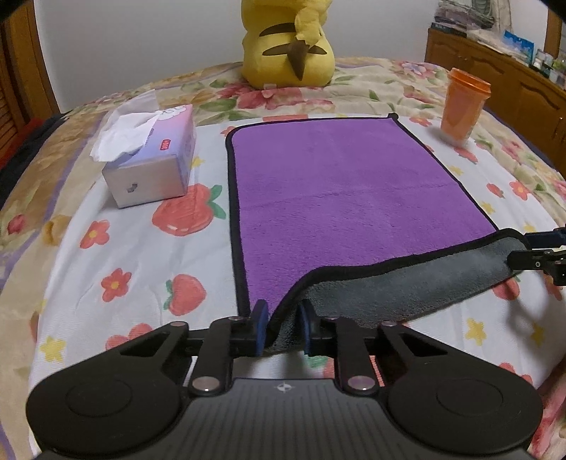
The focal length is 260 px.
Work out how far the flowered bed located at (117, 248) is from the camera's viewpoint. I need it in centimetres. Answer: Its depth is about 22.4 cm.
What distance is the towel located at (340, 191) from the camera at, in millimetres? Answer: I'd estimate 272 mm.
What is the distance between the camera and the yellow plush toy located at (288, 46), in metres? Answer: Roughly 0.456 m.
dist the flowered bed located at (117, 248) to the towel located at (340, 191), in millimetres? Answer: The distance is about 238 mm.
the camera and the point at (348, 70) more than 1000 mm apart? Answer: no
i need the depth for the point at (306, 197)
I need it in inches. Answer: Around 10.4 in.
